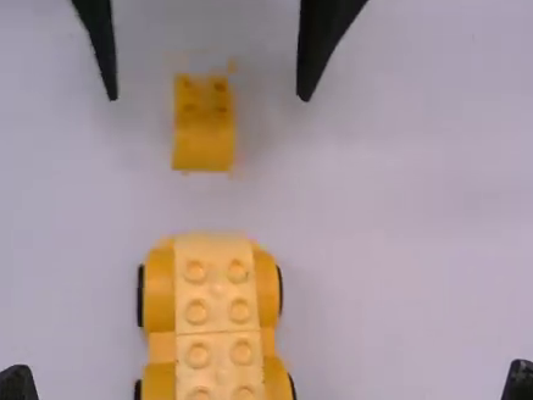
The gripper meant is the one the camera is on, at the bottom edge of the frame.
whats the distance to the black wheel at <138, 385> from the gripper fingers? The fingertips are 3.8 in from the black wheel at <138, 385>.
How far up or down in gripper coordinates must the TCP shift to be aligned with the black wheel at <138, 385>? The up/down move of the end effector in its own frame that lines it up with the black wheel at <138, 385> is 2.4 in down.
